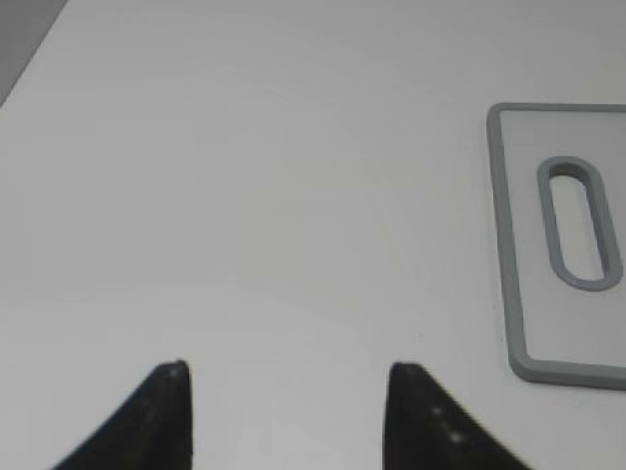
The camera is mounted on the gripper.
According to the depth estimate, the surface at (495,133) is 487 millimeters from the camera.
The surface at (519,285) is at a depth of 401 millimeters.
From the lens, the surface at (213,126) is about 515 millimeters away.
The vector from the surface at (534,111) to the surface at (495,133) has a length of 39 millimeters.
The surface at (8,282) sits 424 millimeters from the camera.
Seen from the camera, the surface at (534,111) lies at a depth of 501 millimeters.
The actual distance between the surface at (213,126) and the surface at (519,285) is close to 255 millimeters.
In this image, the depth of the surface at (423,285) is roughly 411 millimeters.
